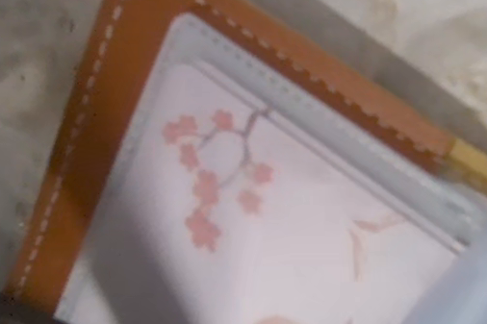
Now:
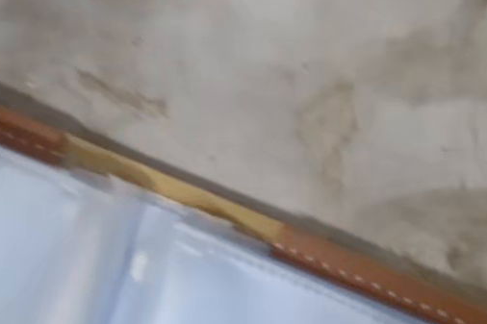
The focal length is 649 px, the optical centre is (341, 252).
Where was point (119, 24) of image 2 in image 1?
out of view
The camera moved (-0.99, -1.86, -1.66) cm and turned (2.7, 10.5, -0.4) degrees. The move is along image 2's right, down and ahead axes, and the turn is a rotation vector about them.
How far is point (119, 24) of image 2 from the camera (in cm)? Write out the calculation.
In image 1: out of view, so can't triangulate
Depth by eye: about 12.0 cm
